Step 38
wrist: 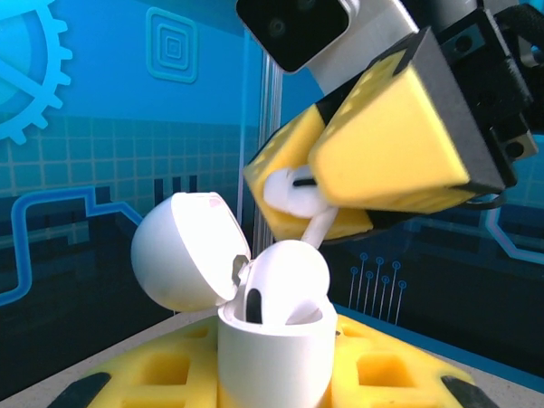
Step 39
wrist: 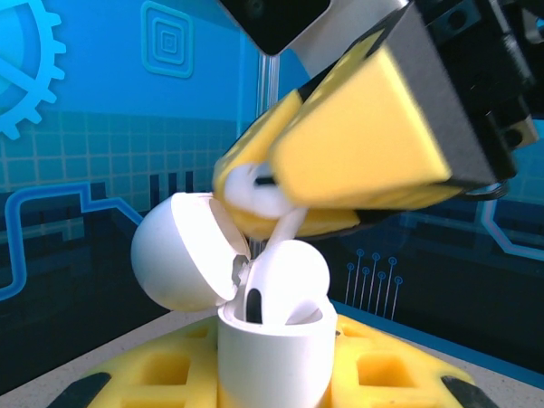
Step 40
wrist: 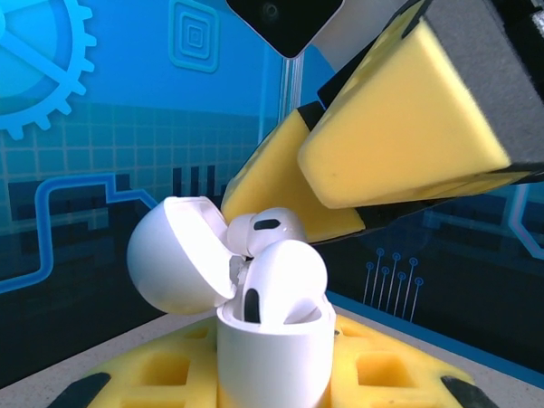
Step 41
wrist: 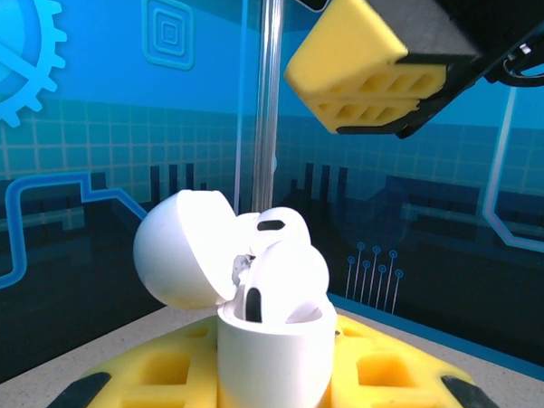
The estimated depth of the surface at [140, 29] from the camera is 59.1 centimetres.
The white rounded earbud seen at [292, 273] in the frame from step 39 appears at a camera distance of 6.2 centimetres.
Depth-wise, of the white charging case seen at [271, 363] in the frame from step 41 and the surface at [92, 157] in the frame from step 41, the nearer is the white charging case seen at [271, 363] in the frame from step 41.
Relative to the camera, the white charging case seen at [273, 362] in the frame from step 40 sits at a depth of 6.1 centimetres.
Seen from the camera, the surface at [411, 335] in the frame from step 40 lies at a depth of 71.3 centimetres.
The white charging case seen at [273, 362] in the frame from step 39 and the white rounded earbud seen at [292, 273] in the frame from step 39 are 1.5 centimetres apart.
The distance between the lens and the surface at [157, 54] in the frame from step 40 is 59.1 centimetres.
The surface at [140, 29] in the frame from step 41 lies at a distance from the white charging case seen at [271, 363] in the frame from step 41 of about 65.9 centimetres.
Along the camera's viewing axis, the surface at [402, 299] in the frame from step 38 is 75.7 centimetres out.
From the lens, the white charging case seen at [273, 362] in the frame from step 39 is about 5.3 centimetres away.
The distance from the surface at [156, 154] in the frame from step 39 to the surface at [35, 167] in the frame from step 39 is 20.6 centimetres.
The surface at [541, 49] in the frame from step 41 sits 19.3 centimetres from the camera.
